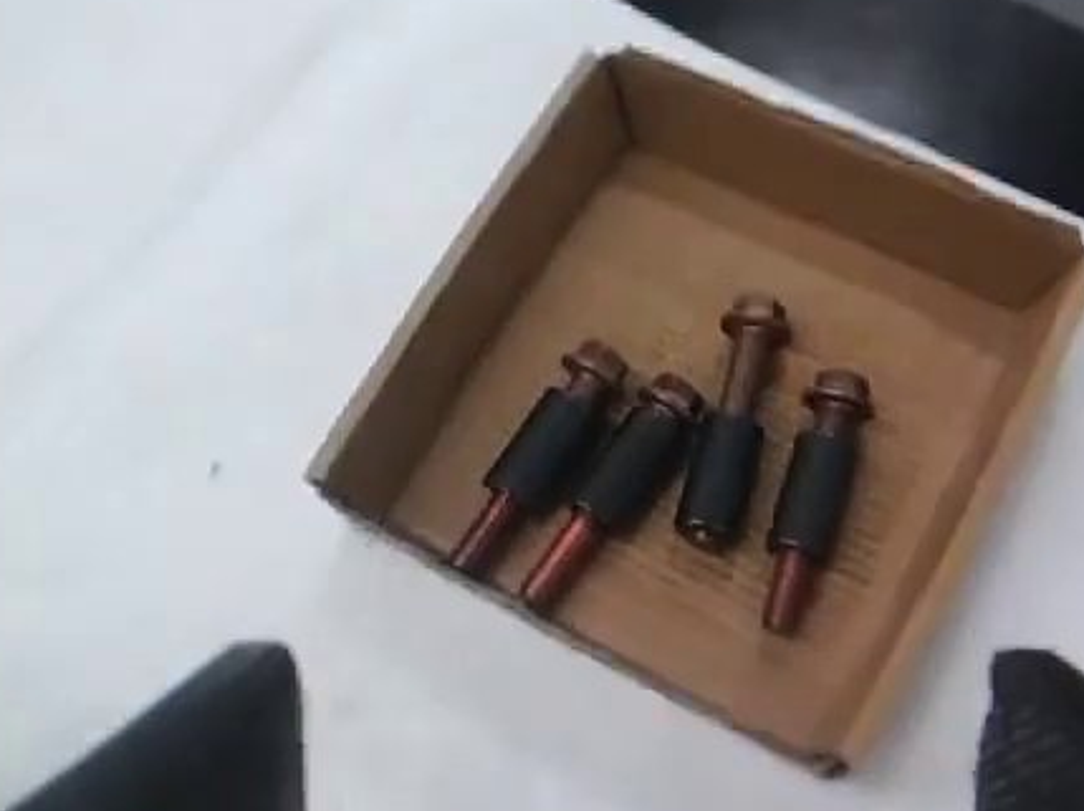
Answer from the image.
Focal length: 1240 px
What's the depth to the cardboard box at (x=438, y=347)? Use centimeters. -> Close to 34.7 cm.
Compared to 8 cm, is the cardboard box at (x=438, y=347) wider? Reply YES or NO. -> YES
